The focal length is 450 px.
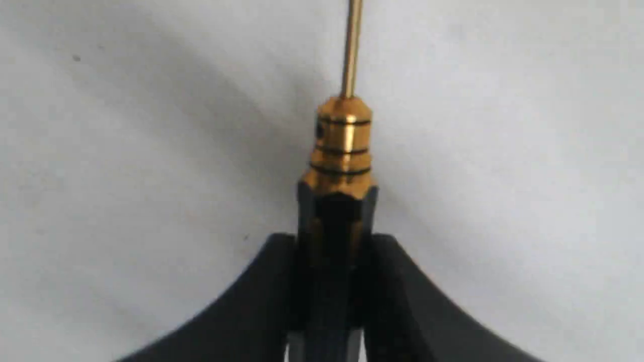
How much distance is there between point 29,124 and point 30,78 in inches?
0.48

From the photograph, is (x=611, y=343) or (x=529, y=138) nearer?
(x=529, y=138)

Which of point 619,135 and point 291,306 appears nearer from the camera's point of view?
point 291,306

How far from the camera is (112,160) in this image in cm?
12.4

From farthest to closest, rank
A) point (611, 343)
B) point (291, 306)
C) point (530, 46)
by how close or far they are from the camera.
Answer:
point (611, 343) → point (530, 46) → point (291, 306)

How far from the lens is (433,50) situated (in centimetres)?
12.0

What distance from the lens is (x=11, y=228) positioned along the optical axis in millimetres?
128

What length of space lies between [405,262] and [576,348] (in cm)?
9.8

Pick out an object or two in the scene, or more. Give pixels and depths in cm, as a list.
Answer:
- black handle (332, 275): 9.9 cm

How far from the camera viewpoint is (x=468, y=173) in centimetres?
13.2

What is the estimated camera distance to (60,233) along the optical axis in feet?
0.425

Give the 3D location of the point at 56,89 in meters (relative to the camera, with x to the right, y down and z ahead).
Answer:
(-0.069, -0.021, 0.117)

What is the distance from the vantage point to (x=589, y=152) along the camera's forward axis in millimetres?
133

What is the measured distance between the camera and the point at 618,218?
0.461 feet

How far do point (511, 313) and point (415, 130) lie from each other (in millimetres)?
72

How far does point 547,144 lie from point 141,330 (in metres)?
0.135

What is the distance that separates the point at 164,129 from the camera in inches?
4.83

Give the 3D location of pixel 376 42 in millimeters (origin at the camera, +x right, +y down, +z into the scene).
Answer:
(14, -34, 119)
